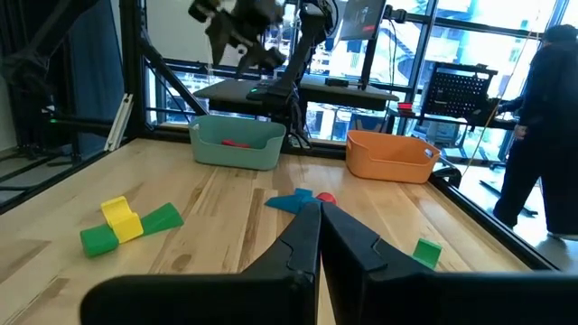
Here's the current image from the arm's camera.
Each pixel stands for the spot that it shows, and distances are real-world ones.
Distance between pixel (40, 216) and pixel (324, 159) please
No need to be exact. 22 inches.
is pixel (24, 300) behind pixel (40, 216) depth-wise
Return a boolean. False
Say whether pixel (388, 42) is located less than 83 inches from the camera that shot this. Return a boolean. False
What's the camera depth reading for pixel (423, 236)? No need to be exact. 18 inches.
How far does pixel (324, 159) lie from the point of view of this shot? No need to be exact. 30 inches.
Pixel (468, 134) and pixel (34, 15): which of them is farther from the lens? Pixel (468, 134).
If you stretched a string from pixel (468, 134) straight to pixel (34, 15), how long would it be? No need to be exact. 167 inches.
